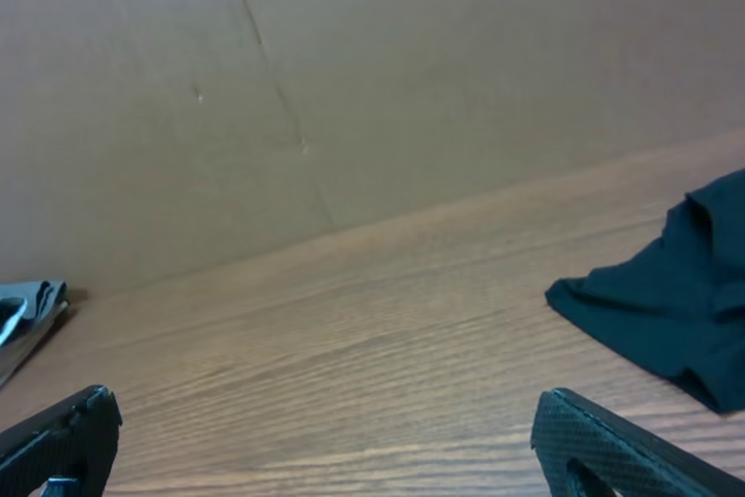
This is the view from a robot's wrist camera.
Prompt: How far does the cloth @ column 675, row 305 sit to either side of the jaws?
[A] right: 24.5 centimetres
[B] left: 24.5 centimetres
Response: A

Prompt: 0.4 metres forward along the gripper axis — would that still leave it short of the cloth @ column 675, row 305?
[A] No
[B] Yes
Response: A

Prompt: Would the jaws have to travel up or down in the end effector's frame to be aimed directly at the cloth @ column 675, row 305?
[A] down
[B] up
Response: A

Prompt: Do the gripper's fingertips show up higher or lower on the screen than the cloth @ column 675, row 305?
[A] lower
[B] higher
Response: A

